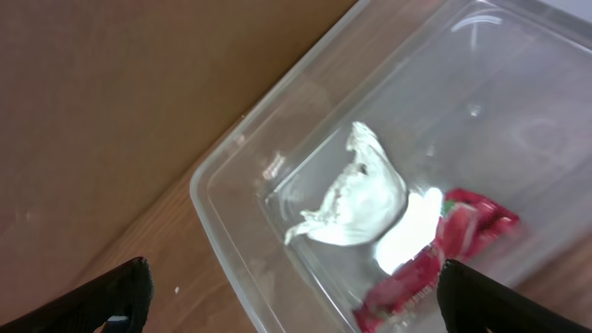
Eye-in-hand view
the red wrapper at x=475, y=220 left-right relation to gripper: right
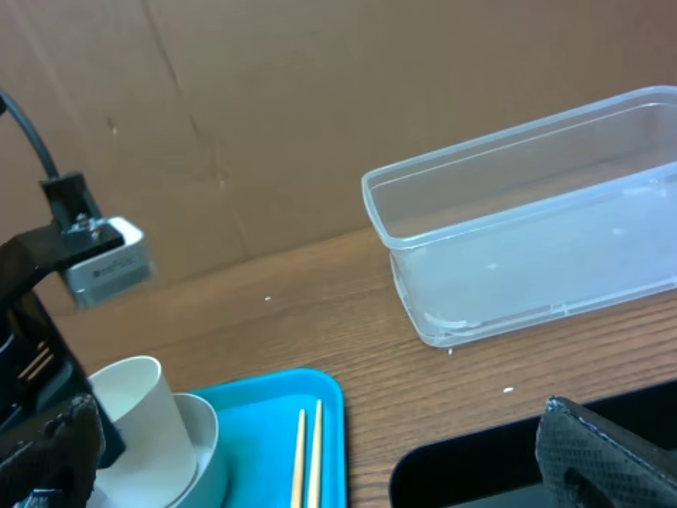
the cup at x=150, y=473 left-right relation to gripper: left
